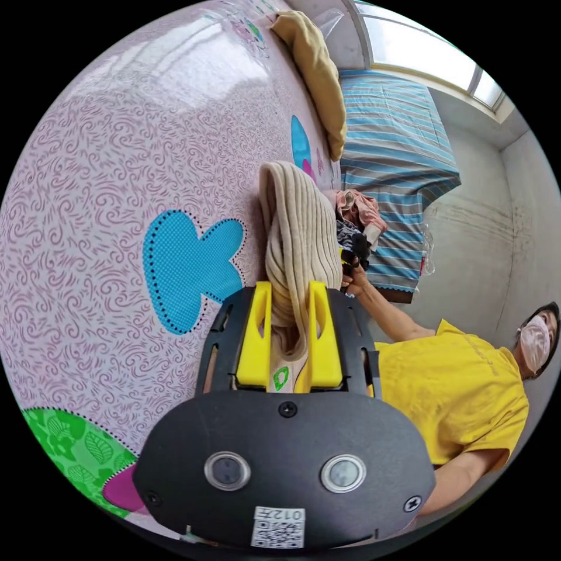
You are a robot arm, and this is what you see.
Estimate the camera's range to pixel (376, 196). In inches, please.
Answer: approx. 46.2 in
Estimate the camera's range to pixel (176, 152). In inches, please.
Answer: approx. 3.0 in
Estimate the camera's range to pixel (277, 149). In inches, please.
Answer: approx. 7.8 in
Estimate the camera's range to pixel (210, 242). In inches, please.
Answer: approx. 4.8 in
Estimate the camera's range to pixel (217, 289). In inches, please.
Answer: approx. 5.3 in
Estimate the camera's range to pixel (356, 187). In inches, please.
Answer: approx. 47.6 in
